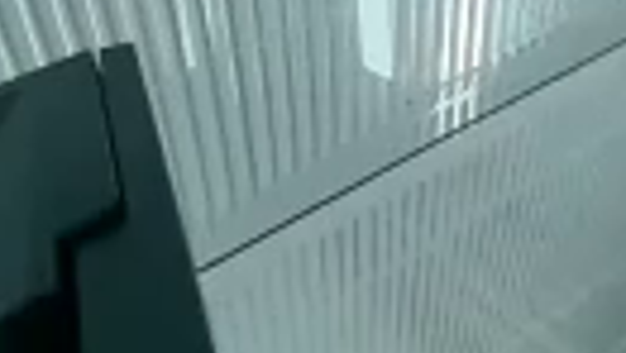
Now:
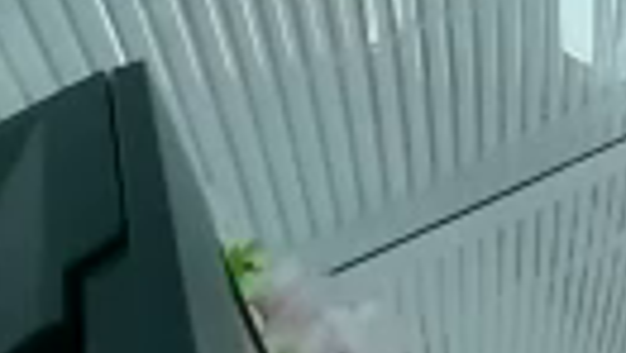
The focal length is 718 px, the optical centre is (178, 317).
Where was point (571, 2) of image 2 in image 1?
[370, 20]
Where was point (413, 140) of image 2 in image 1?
[217, 162]
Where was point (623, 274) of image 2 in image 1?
[436, 274]
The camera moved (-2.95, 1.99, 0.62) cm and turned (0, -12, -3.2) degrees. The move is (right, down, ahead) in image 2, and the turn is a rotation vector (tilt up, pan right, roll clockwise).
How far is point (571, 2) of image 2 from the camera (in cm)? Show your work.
Match in image 1: (370, 20)
Lens distortion: too large to triangulate
Depth by eye ≈ 51.2 cm
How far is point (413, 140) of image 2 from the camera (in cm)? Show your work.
Match in image 1: (217, 162)
Lens distortion: too large to triangulate
Depth by eye ≈ 55.8 cm
